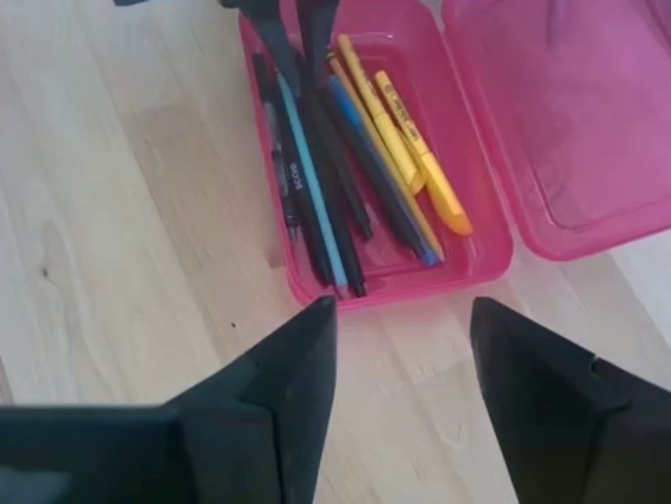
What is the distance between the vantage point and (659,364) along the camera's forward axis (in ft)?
1.032

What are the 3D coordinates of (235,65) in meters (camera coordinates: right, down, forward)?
(-0.072, -0.136, 0.331)

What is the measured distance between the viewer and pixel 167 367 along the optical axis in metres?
0.251

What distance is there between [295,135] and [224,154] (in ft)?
0.162

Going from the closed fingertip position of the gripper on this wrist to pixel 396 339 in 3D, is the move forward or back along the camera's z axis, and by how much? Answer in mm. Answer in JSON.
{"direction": "forward", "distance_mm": 174}

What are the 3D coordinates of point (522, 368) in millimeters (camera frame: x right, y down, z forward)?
(33, 20, 77)

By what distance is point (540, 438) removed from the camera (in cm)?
7.1

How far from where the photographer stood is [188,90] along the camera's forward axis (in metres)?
0.316

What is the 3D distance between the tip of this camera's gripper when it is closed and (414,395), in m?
0.180

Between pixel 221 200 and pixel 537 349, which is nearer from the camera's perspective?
pixel 537 349

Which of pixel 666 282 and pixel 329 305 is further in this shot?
pixel 666 282

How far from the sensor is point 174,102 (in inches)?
12.21

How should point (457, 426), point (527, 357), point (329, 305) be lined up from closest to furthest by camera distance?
point (527, 357) → point (329, 305) → point (457, 426)

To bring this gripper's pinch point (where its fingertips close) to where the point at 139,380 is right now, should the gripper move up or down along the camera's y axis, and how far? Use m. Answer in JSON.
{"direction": "down", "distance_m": 0.049}

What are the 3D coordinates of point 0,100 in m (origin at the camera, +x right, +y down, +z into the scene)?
(-0.205, -0.093, 0.286)

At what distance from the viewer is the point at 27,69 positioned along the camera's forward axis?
0.976 feet

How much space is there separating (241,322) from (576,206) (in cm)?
22.6

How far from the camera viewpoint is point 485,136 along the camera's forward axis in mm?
324

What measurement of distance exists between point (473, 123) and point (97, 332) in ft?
0.914

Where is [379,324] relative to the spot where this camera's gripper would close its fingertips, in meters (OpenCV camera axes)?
(0.011, 0.027, 0.176)

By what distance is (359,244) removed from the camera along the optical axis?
299 mm

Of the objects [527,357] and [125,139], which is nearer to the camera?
[527,357]

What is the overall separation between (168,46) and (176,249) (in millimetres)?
154

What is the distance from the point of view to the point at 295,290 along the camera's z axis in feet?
0.905

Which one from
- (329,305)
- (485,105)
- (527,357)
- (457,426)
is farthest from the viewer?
(485,105)

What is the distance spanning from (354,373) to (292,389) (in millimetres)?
207

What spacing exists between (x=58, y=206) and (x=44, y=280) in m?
0.045
